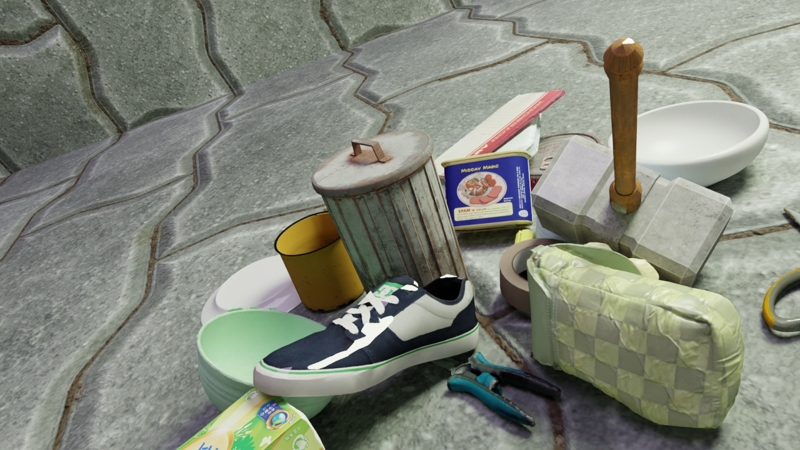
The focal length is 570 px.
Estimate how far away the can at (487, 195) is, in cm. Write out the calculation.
Edge pixels: (445, 191), (530, 191)
Real size ≈ 11.2 cm
Apparent size = 530 - 445 = 85 px
Depth = focal length × real size / apparent size = 570 × 11.2 / 85 = 75.1 cm
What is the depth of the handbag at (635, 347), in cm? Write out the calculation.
Edge pixels: (528, 288), (741, 376)
Real size ≈ 19.2 cm
Apparent size = √((741 - 528)² + (376 - 288)²) = 230 px
Depth = focal length × real size / apparent size = 570 × 19.2 / 230 = 47.6 cm
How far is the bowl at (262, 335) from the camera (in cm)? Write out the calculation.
Edge pixels: (200, 328), (324, 328)
Real size ≈ 12.3 cm
Apparent size = 324 - 200 = 124 px
Depth = focal length × real size / apparent size = 570 × 12.3 / 124 = 56.5 cm
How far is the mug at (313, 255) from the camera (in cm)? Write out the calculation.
Edge pixels: (297, 220), (338, 308)
Real size ≈ 12.7 cm
Apparent size = √((338 - 297)² + (308 - 220)²) = 97 px
Depth = focal length × real size / apparent size = 570 × 12.7 / 97 = 74.6 cm
